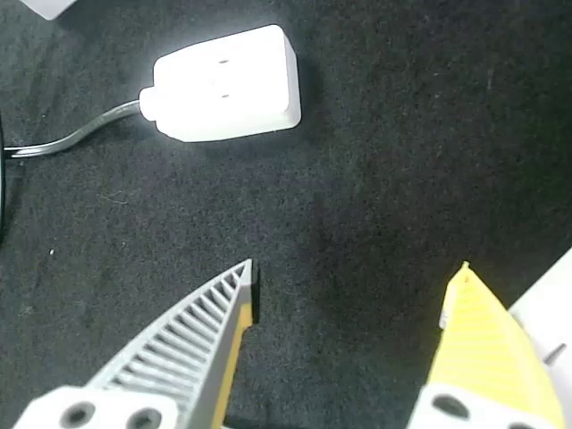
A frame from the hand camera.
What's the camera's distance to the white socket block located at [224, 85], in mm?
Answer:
116
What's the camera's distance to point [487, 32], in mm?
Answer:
112
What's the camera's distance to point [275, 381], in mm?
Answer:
123
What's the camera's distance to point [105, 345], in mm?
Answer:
145
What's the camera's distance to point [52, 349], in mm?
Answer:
153
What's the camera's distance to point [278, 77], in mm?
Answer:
112
